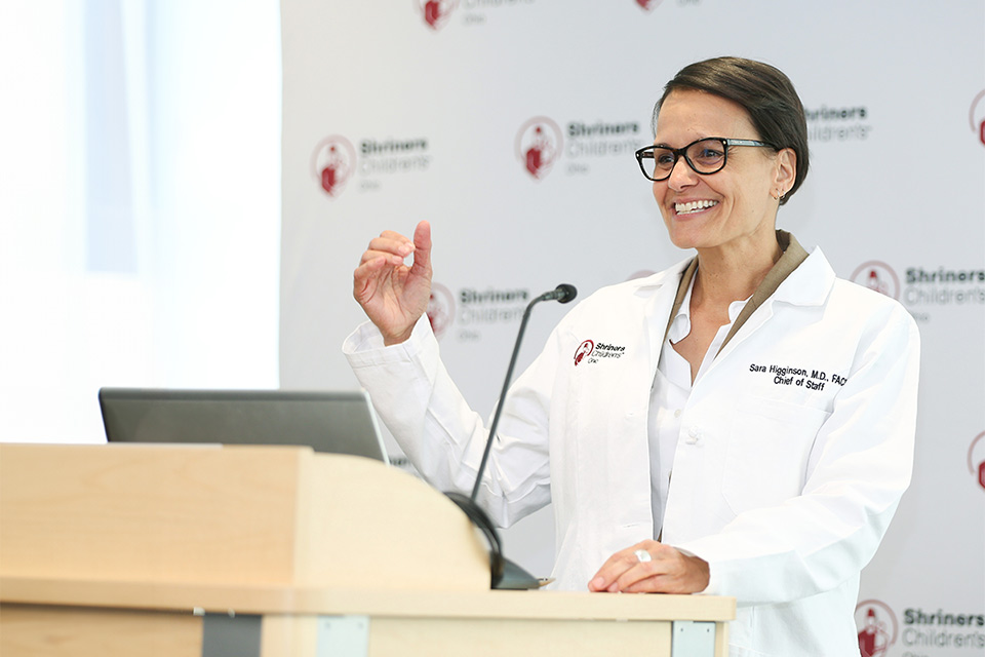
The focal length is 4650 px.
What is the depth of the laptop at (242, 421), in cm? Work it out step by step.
Edge pixels: (100, 406), (379, 428)
True size parallel to the image plane ≈ 28.6 cm
Size in the image = sqrt((379 - 100)^2 + (428 - 406)^2) = 280 px
Depth = focal length * true size / size in the image = 4650 * 28.6 / 280 = 475.0 cm
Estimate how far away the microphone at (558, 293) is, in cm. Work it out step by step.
Edge pixels: (536, 298), (575, 298)
True size parallel to the image plane ≈ 4.2 cm
Size in the image = 575 - 536 = 39 px
Depth = focal length * true size / size in the image = 4650 * 4.2 / 39 = 500.8 cm
